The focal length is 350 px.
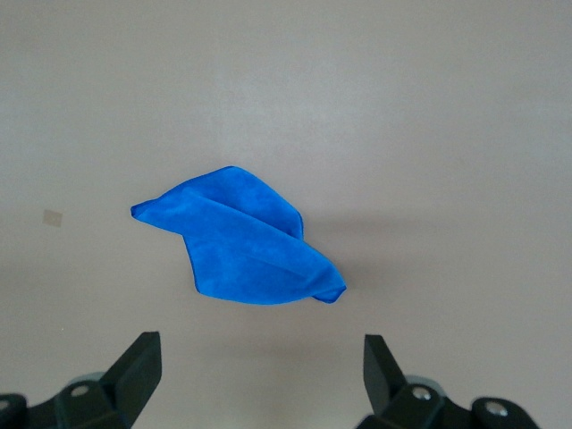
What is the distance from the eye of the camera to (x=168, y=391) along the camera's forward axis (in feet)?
1.96

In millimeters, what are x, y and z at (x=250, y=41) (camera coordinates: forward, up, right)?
(509, 258, -56)

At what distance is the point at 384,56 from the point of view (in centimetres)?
50.7

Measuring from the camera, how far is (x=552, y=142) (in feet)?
1.70

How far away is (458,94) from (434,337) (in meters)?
0.39

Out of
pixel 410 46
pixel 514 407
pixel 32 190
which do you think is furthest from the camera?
pixel 32 190

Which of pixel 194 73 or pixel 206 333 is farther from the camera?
pixel 206 333

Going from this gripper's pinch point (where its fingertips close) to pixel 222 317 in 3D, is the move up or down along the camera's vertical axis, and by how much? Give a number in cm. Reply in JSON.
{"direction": "down", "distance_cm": 11.0}

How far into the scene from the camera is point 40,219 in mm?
556

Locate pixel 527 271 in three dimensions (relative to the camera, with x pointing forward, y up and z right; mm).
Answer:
(550, -89, 384)

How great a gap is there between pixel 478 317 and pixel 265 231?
376mm

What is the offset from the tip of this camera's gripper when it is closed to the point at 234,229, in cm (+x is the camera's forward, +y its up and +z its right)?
(37.8, 3.9, -7.3)

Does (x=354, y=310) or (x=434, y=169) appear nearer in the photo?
(x=434, y=169)

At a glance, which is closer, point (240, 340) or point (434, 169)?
point (434, 169)

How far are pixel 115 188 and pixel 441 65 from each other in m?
0.53

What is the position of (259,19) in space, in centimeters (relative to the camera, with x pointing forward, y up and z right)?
(50.4, 28.9, -4.2)

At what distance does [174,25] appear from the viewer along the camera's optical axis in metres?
0.51

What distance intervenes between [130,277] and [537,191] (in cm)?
66.4

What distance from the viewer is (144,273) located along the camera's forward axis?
0.57 metres

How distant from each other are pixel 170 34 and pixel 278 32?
0.528 feet

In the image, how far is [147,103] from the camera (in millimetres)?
526

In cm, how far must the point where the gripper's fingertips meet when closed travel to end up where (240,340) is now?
44.8

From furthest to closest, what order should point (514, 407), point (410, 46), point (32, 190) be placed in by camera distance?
point (32, 190), point (410, 46), point (514, 407)

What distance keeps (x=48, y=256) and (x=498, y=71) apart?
2.499ft

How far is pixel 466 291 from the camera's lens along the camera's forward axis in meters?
0.56

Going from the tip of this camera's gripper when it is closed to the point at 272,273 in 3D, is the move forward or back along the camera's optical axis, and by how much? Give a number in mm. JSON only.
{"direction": "forward", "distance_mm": 390}

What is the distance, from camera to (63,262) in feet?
1.86
